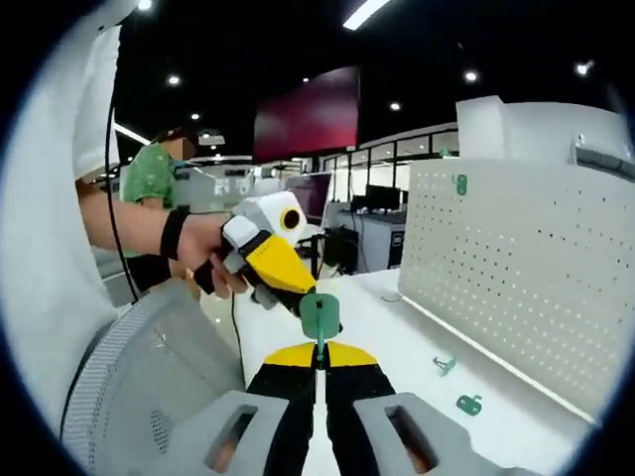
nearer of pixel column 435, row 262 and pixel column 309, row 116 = pixel column 435, row 262
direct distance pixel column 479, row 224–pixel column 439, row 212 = 110 mm
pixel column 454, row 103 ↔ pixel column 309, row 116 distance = 3380 mm
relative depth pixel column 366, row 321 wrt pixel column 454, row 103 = -1910 mm
